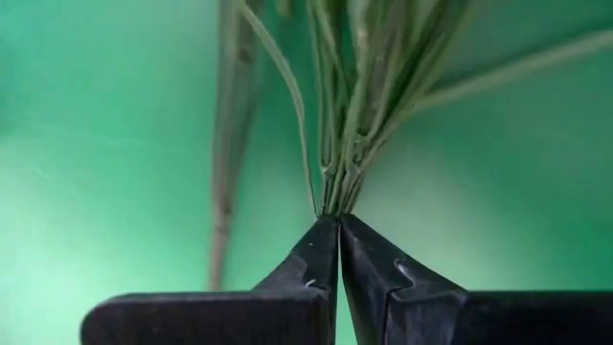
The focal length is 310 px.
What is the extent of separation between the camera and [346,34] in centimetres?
10.3

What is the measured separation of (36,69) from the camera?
0.377 feet

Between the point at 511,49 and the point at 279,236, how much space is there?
0.110 metres

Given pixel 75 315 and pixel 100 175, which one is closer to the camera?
pixel 100 175

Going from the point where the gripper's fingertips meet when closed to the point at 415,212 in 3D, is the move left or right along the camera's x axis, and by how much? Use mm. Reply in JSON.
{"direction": "right", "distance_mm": 33}

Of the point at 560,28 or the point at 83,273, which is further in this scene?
the point at 83,273

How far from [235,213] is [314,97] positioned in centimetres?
5.9

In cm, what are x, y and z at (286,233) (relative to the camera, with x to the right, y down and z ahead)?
(-1.0, 2.5, 13.4)

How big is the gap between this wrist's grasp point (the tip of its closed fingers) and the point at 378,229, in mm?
28

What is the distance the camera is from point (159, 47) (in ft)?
0.357

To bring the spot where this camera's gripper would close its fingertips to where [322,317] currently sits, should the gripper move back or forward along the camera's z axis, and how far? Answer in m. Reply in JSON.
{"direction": "back", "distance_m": 0.073}

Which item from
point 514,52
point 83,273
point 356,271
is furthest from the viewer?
point 83,273

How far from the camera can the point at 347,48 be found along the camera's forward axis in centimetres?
10.4

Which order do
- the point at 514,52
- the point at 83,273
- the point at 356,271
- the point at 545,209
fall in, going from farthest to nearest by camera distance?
the point at 83,273 > the point at 545,209 > the point at 514,52 > the point at 356,271

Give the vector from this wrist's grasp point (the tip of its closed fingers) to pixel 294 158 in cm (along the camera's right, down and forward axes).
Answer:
(-1.6, -2.6, 1.2)

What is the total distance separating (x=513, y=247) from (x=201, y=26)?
14.9 cm

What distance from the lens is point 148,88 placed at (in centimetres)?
11.5

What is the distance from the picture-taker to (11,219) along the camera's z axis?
14.4cm

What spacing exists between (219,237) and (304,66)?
0.267 feet

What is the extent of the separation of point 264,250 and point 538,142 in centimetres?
11.6

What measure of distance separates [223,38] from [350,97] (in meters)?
0.048

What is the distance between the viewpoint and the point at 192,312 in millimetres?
35

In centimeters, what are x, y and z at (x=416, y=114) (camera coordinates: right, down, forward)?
(3.8, -2.2, 11.2)

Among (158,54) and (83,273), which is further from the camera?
(83,273)

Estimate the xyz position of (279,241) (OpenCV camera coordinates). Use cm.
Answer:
(-1.3, 2.9, 13.6)

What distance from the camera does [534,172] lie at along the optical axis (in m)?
0.116

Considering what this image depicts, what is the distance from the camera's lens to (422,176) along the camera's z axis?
0.121m
